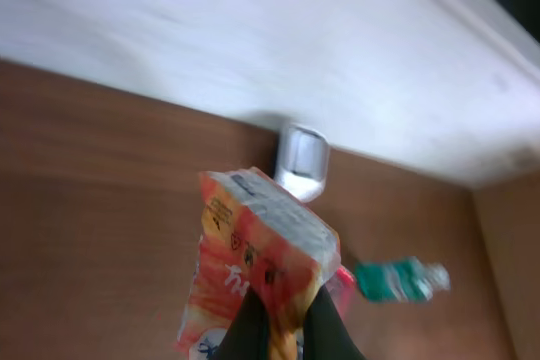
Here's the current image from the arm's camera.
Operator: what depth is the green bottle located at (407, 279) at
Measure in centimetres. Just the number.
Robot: 58.7
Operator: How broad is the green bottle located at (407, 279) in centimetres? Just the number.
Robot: 7.8
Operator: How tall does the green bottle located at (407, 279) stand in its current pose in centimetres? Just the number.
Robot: 17.3
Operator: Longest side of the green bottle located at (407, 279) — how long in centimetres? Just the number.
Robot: 18.0
